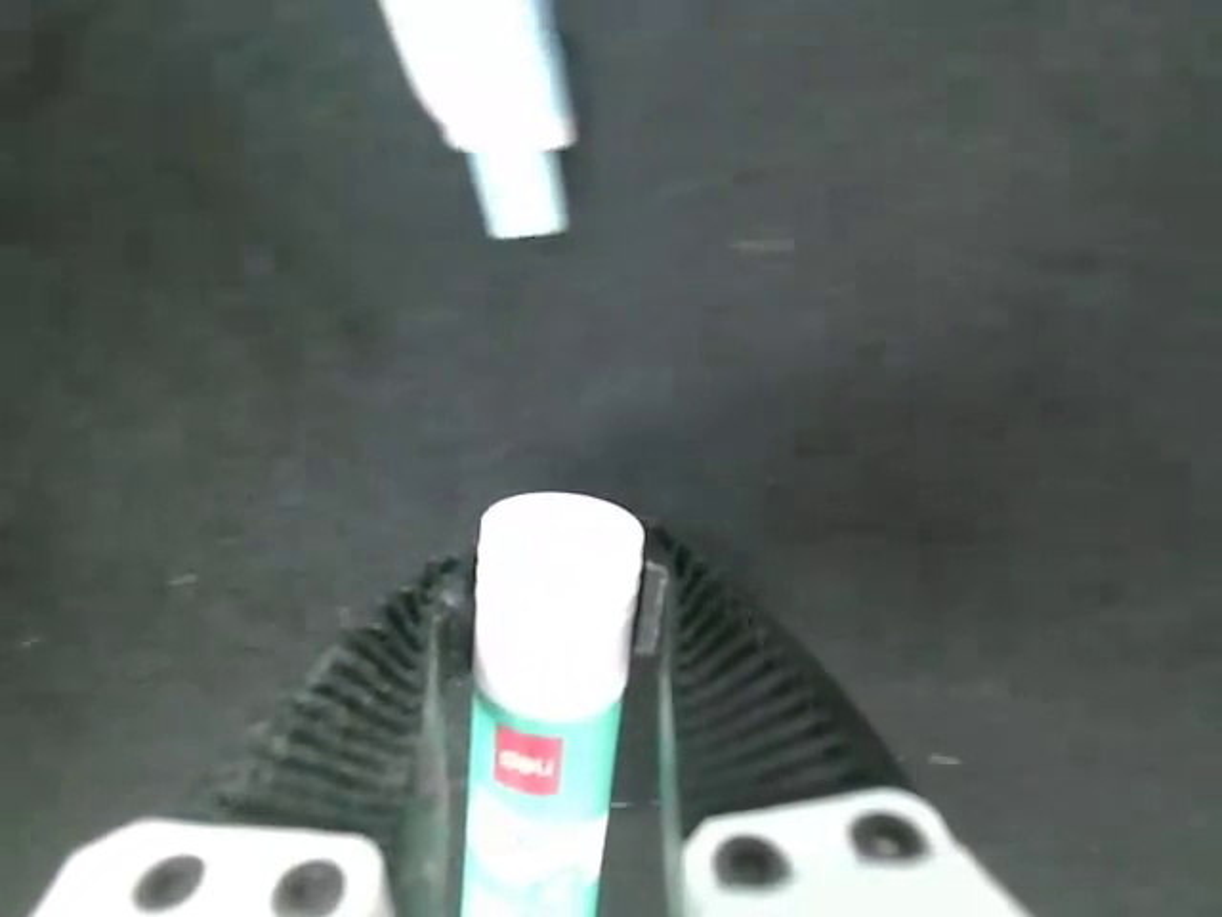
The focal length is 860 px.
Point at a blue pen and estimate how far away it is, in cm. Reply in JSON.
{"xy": [499, 115], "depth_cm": 10.5}
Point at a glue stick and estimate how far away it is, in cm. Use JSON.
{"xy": [550, 767], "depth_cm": 12.0}
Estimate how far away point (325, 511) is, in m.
0.14
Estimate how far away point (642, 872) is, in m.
0.17
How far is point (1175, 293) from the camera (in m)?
0.12
